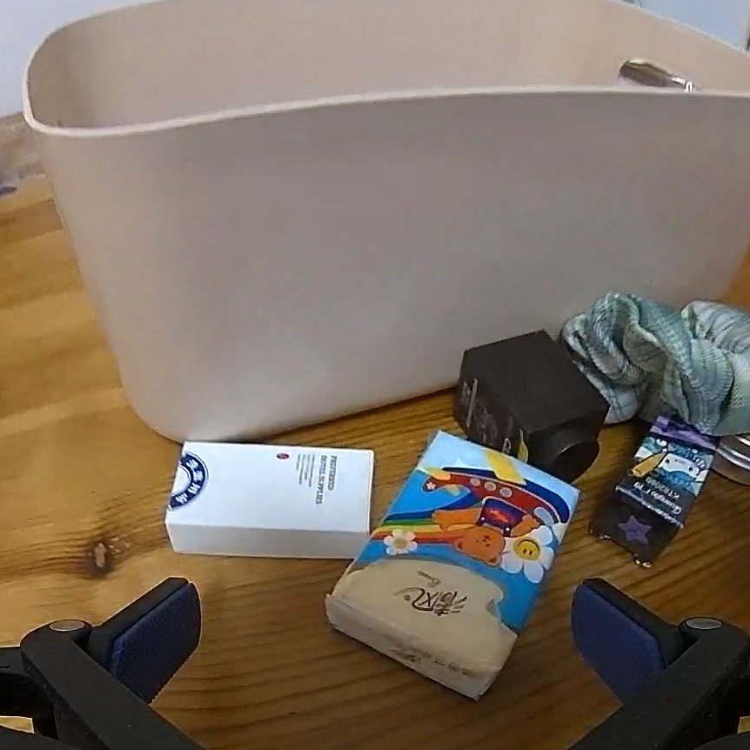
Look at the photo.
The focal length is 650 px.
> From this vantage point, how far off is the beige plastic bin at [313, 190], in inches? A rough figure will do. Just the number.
6
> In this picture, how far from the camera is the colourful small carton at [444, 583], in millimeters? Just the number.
160
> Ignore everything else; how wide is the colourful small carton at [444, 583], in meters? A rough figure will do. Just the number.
0.05
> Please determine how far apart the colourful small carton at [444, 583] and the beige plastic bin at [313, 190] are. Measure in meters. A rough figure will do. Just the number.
0.10
